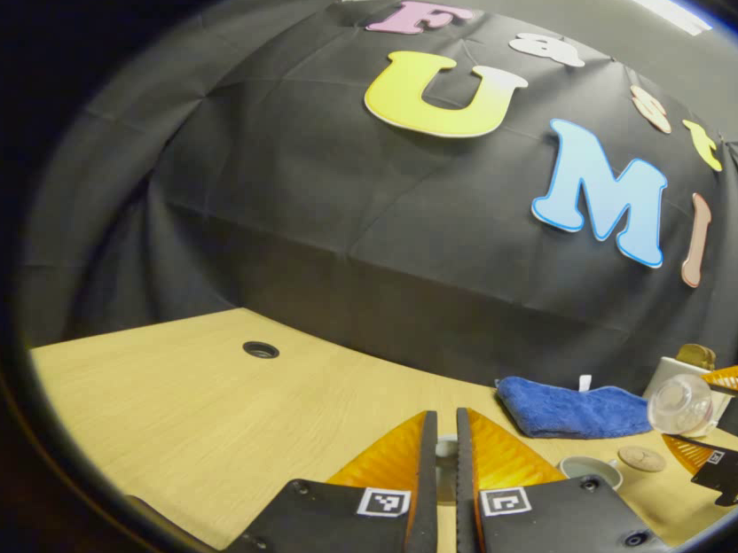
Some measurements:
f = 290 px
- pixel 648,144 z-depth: 42 cm
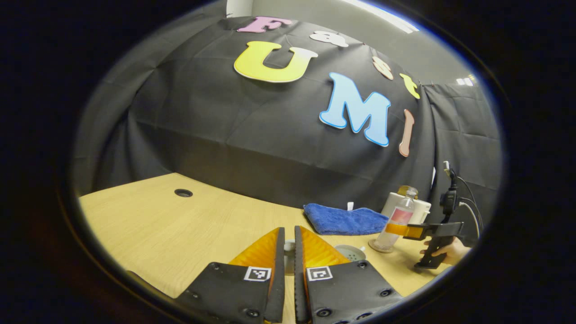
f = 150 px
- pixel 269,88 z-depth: 48 cm
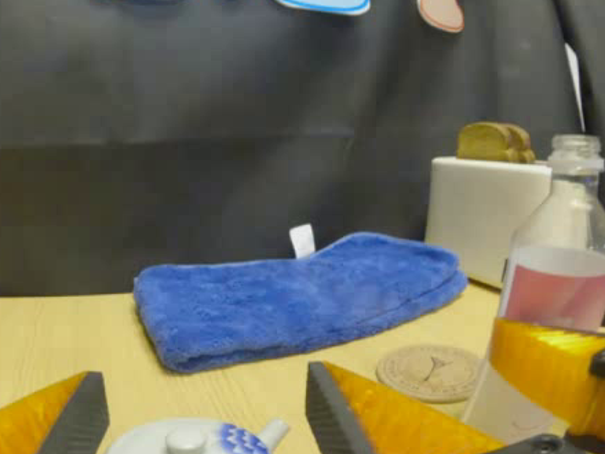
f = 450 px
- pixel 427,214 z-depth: 64 cm
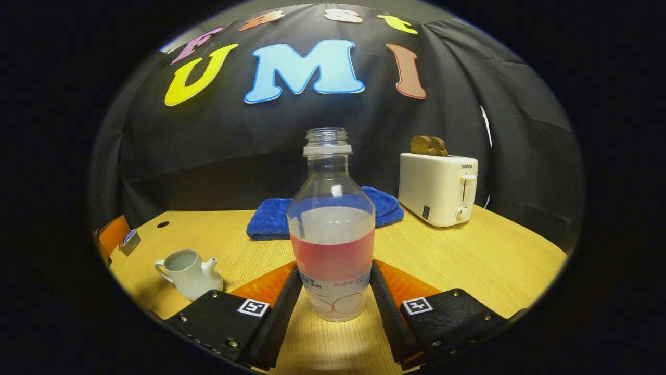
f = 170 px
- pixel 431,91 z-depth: 45 cm
